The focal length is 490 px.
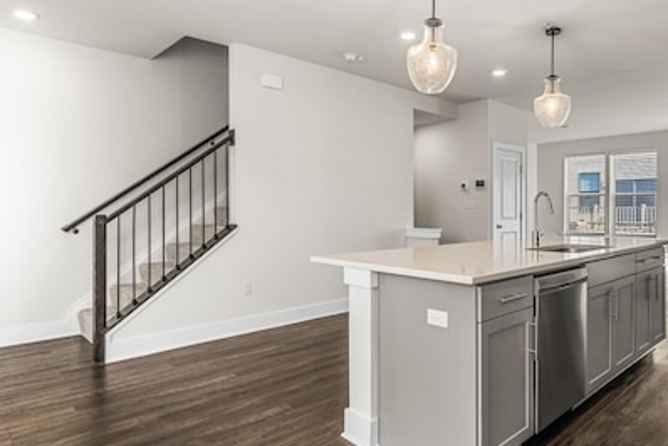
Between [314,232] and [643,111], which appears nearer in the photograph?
[314,232]

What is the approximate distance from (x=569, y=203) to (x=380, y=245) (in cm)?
636

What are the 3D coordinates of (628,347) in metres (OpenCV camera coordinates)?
(1.96, 0.83, 2.98)

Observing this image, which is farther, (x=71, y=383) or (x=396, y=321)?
(x=71, y=383)

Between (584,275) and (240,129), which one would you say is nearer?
(584,275)

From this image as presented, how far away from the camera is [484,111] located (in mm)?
6442

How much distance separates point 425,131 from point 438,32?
183 inches

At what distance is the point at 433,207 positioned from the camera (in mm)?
7146

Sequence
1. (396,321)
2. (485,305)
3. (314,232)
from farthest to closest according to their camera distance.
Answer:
(314,232)
(396,321)
(485,305)

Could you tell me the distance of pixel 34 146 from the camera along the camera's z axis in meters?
4.74

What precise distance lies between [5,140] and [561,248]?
463cm

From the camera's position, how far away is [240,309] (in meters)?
4.68

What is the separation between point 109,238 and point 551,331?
4316 mm

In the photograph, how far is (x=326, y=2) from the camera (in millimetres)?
3578

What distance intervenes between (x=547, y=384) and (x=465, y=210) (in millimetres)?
4607

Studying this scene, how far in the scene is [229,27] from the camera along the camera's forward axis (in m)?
4.22

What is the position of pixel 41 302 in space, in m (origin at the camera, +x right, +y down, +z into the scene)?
(-2.57, 0.71, 4.77)

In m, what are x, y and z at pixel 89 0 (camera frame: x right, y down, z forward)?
(-1.73, -1.62, 3.83)

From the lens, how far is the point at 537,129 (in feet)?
28.9

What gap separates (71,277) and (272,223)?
6.18ft

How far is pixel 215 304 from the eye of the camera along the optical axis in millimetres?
4538

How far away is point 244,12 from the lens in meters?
3.86

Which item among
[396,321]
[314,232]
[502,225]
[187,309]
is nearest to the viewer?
[396,321]
